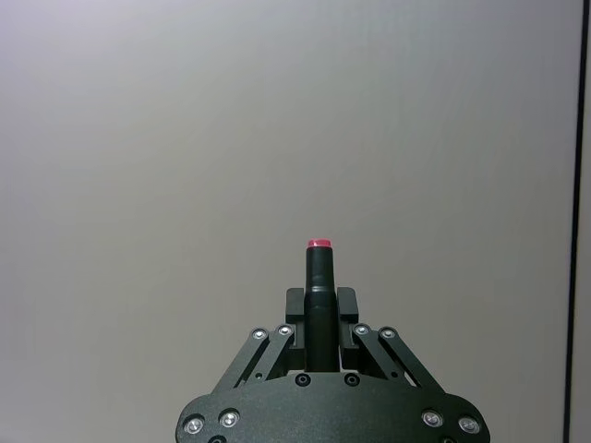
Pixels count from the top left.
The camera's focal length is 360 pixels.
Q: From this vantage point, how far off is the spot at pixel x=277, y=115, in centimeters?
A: 33.8
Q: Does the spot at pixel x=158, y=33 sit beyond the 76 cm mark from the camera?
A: no
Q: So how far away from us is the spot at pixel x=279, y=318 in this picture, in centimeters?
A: 34.9
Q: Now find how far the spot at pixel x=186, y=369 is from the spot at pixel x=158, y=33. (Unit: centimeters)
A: 35.6
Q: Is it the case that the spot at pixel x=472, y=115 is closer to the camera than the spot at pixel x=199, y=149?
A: yes
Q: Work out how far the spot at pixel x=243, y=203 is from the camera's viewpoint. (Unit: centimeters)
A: 35.5
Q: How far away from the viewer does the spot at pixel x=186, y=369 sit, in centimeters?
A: 38.9
